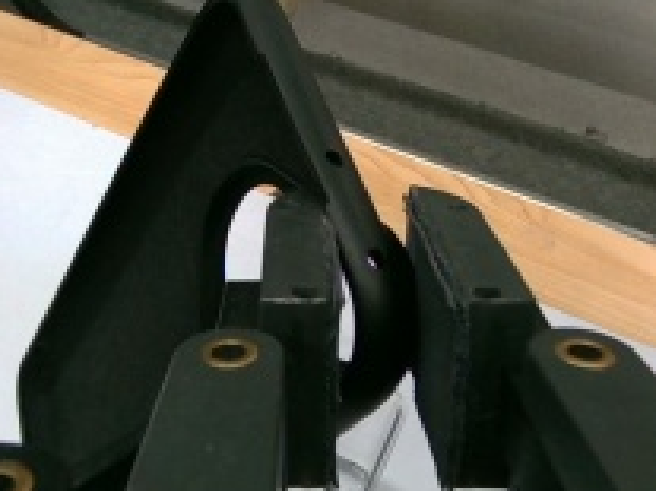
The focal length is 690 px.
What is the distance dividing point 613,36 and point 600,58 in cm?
11.3

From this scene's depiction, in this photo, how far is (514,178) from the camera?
1.382 metres

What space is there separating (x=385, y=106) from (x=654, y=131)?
0.590m

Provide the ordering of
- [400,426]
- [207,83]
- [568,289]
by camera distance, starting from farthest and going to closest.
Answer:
[568,289] > [400,426] > [207,83]

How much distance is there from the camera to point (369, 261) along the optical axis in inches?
3.56

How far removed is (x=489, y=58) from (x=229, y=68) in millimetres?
1606

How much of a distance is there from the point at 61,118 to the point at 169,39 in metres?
1.209

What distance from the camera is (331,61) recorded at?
1573 mm

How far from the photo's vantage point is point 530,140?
1.454 metres

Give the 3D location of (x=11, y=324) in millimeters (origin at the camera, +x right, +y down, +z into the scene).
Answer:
(-165, 41, 356)

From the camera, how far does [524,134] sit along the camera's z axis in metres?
1.461

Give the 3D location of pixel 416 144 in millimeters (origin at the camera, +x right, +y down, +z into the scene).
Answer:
(182, -211, 1421)

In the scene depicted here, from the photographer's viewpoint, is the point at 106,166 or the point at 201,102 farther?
the point at 106,166

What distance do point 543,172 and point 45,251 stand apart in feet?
3.886

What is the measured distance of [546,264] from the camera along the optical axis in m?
0.439

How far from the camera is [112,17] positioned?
1617 millimetres

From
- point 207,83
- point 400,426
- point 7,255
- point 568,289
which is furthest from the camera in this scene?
point 568,289

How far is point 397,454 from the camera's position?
0.333m

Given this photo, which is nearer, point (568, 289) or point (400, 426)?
point (400, 426)

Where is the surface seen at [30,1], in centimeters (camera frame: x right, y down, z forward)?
(-67.6, -55.3, 150.5)

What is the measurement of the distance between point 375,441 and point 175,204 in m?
0.226

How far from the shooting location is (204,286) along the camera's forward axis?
129mm
